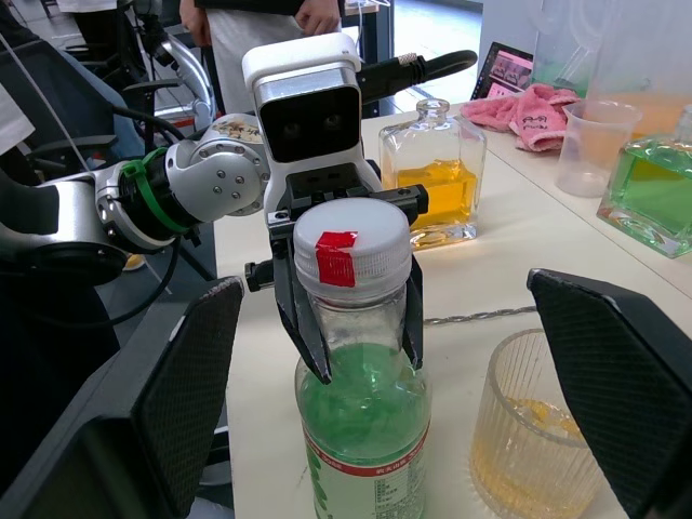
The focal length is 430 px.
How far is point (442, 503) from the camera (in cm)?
24.7
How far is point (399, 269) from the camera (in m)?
0.127
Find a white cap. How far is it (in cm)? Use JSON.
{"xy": [351, 243], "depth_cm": 11.7}
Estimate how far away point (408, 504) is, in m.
0.190
